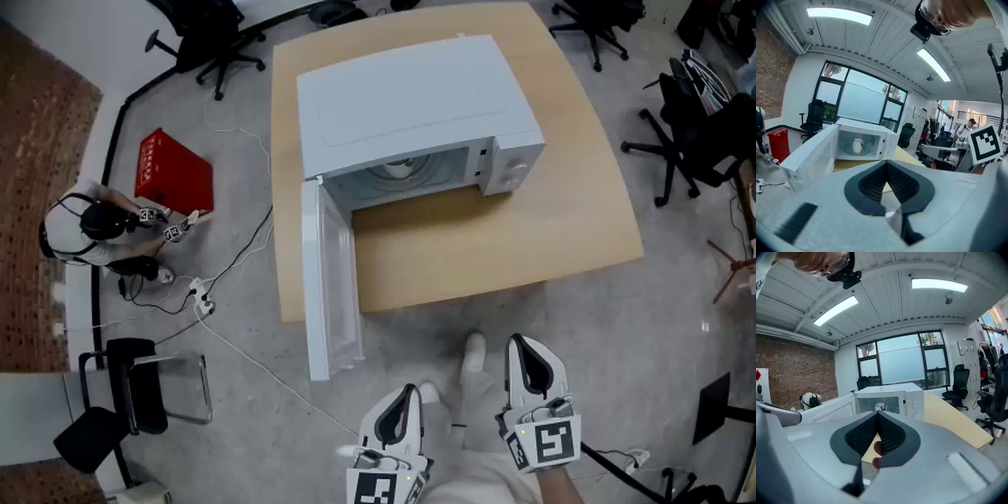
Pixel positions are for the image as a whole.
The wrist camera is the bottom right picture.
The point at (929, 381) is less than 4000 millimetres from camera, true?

Yes

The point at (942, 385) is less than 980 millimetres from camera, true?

No

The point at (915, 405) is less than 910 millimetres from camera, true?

Yes

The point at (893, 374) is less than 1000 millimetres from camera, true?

No

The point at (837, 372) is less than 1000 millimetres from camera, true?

No

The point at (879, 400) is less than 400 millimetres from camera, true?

No

